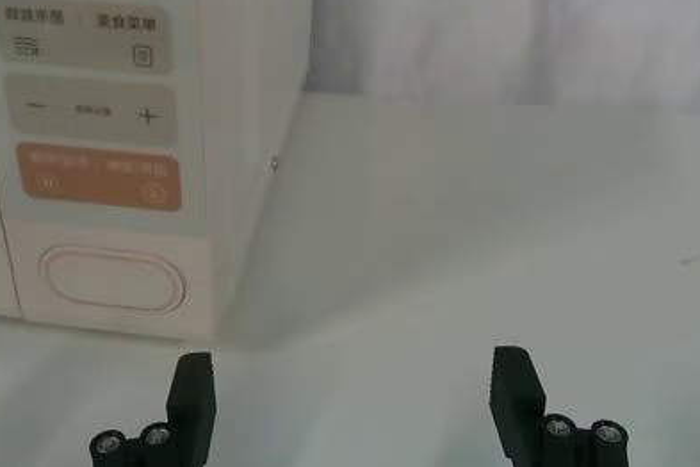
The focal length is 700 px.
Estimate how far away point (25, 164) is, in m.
0.25
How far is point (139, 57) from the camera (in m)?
0.22
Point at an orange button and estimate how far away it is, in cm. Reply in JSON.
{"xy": [125, 179], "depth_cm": 24.4}
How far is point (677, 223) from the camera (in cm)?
39.7
